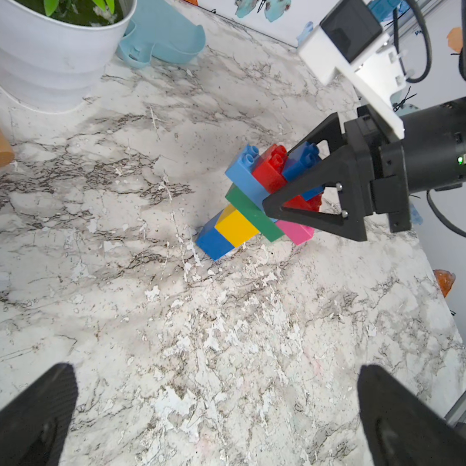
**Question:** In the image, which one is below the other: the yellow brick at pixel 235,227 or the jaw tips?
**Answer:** The jaw tips appear below the yellow brick at pixel 235,227 in the image.

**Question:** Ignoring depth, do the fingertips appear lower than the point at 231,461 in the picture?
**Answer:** No.

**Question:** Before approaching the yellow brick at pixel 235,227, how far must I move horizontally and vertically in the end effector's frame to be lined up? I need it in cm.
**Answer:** Shift 2.0 cm to the right and 5.3 cm down.

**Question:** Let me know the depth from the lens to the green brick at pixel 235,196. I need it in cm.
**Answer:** Roughly 25.4 cm from the viewpoint.

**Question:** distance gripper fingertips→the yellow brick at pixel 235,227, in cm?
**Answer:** Roughly 19.0 cm.

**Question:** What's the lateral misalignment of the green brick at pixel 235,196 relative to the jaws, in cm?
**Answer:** That's 1.8 cm to the right.

